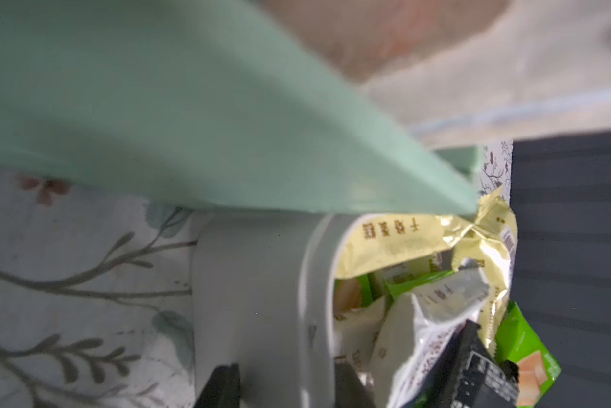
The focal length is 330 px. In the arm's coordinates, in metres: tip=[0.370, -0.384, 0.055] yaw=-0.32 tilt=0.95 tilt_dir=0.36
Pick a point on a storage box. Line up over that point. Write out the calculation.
Storage box: at (313, 307)
Going straight down, the gripper lands at: (211, 350)
Gap right in the picture ~ -0.004 m
Gap up in the picture ~ 0.023 m
Picture right, in the arm's axes = (cos(yaw), sin(yaw)) = (cos(-0.32), sin(-0.32)) = (0.949, -0.315)
Picture up, in the arm's axes = (-sin(yaw), cos(yaw)) = (0.315, 0.949)
Move = gap right * picture right + gap up * picture up = -0.004 * (0.949, -0.315) + 0.023 * (0.315, 0.949) = (0.003, 0.023) m
Target = tip + move = (0.370, -0.384) + (0.003, 0.023) = (0.373, -0.361) m
Distance to move = sqrt(0.003**2 + 0.023**2) = 0.023 m
Lined up before moving (within 0.02 m)? 0.023 >= 0.02, so no
